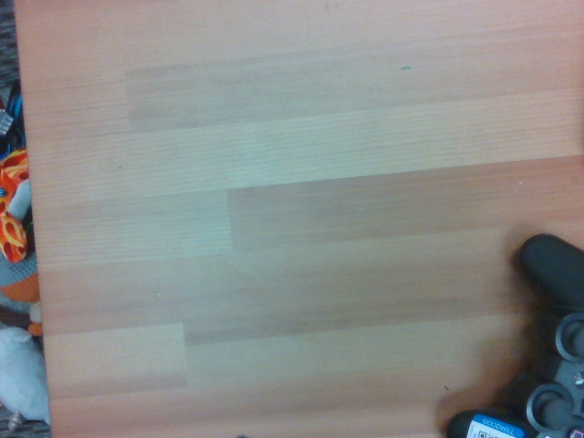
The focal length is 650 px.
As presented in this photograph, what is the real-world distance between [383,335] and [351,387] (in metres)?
0.041

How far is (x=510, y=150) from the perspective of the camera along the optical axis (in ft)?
1.434

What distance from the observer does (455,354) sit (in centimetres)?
44.0

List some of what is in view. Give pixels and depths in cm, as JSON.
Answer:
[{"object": "gamepad", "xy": [558, 378], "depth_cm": 39.4}]

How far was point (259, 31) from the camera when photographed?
0.438 metres

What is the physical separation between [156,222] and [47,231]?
7.3cm

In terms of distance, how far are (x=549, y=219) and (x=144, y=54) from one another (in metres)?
0.293

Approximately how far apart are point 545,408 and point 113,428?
276mm

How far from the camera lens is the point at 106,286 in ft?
1.442

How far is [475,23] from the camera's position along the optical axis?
43.8 cm

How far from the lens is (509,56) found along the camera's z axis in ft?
1.435

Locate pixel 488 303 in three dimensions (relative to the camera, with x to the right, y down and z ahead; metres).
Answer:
(0.132, 0.057, 0.440)

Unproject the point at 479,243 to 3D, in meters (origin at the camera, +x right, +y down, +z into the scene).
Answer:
(0.125, 0.016, 0.439)

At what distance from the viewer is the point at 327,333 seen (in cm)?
44.0

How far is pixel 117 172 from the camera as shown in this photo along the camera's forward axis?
43.9 centimetres
